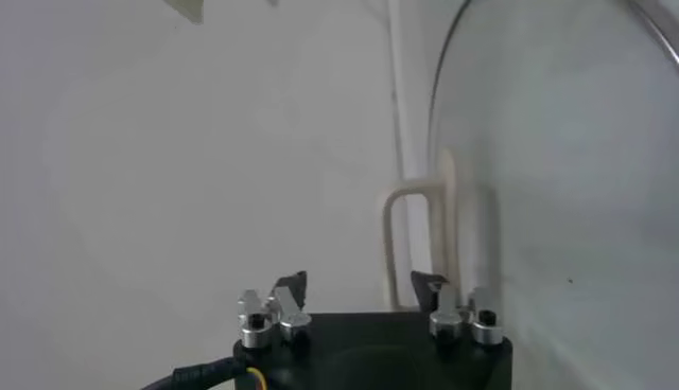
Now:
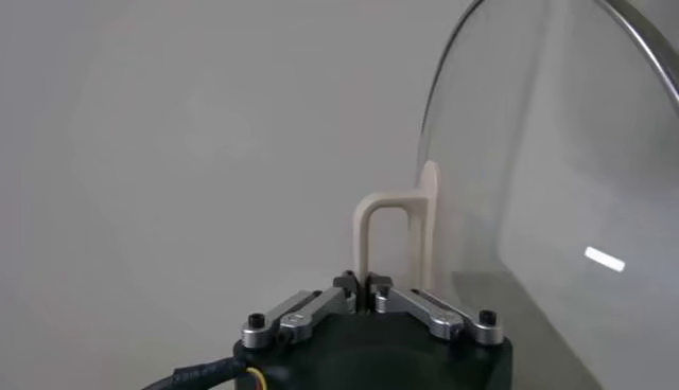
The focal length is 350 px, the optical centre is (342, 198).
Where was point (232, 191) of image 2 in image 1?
[141, 293]
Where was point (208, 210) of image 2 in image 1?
[121, 317]
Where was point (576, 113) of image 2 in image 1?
[418, 162]
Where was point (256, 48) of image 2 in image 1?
[139, 156]
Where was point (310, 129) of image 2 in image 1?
[203, 220]
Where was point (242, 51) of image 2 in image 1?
[128, 161]
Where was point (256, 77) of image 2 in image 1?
[144, 182]
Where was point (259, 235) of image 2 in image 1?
[175, 334]
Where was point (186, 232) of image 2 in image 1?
[102, 344]
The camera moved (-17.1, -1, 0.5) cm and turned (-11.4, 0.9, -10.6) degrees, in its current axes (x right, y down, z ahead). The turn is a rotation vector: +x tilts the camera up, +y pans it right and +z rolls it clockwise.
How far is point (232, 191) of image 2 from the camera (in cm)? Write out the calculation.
Match in image 1: (141, 293)
Lens distortion: small
Without the rotation = (141, 293) rotated by (11.4, -0.9, 10.6) degrees = (131, 184)
Disparity in x = 131 - 232 = -101 px
Pixels from centre = 131 - 342 = -211 px
Depth = (focal length * move right - pixels from centre * move ahead) / disparity = (350 * (-17.1) - (-211) * 0.5) / (-101) = (-5985 - (-105.5)) / (-101) = -5879.5 / (-101) = 58.2 cm
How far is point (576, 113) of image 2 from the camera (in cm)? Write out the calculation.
Match in image 1: (418, 162)
Lens distortion: small
Without the rotation = (418, 162) rotated by (11.4, -0.9, 10.6) degrees = (427, 105)
Disparity in x = 427 - 576 = -149 px
Pixels from centre = 427 - 342 = 85 px
Depth = (focal length * move right - pixels from centre * move ahead) / disparity = (350 * (-17.1) - 85 * 0.5) / (-149) = (-5985 - 42.5) / (-149) = -6027.5 / (-149) = 40.5 cm
